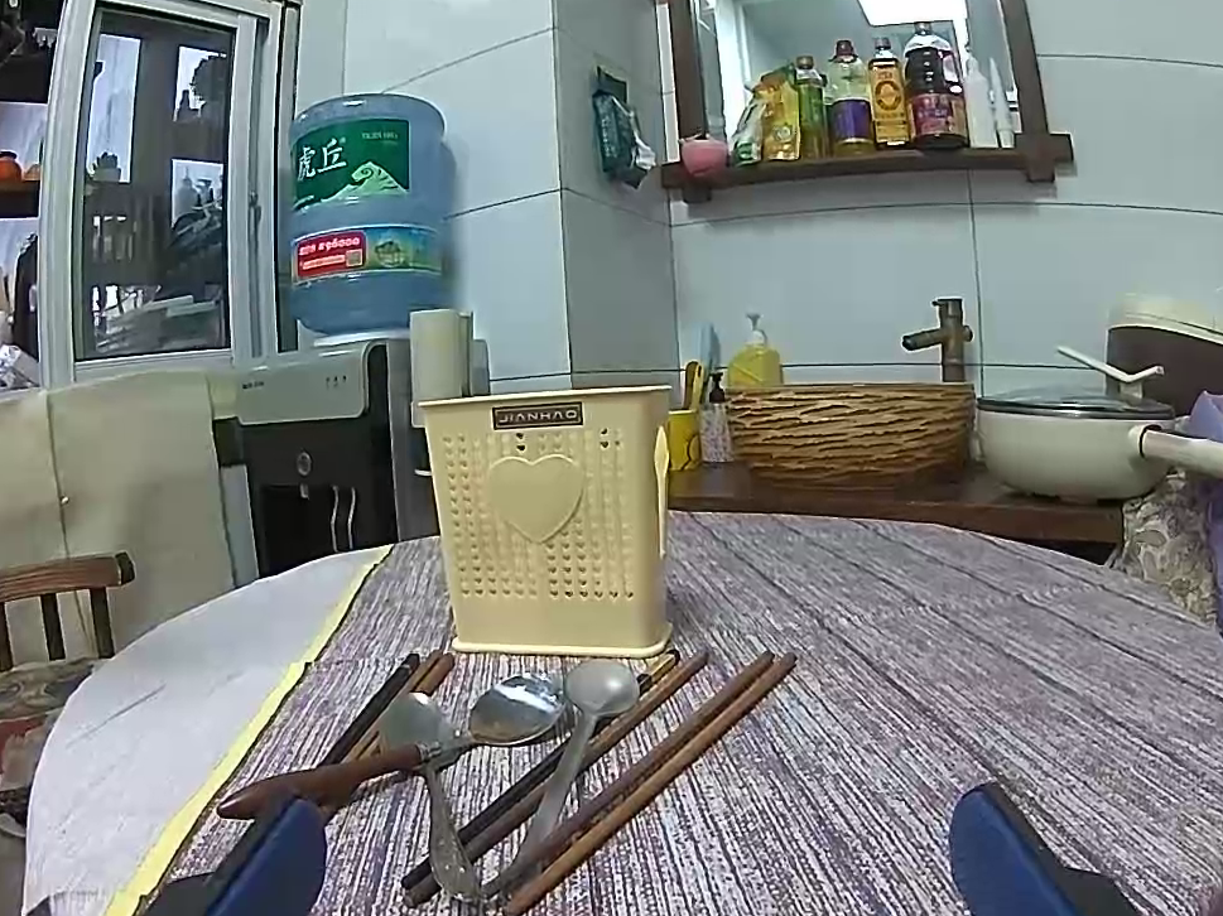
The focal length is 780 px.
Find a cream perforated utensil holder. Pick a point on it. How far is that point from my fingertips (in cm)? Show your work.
Where the fingertips would meet: at (639, 786), depth ~ 12.9 cm
Cream perforated utensil holder: at (550, 488), depth ~ 42.7 cm
Ahead = object depth - fingertip depth = 42.7 - 12.9 = 29.8 cm
Right of the fingertips ~ -4.7 cm
Down from the fingertips ~ -8.2 cm
Total distance = sqrt(ahead**2 + right**2 + down**2) = sqrt(29.8**2 + (-4.7)**2 + (-8.2)**2) = 31.3 cm
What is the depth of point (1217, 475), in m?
0.64
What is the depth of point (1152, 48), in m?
0.91
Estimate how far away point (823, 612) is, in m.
0.51
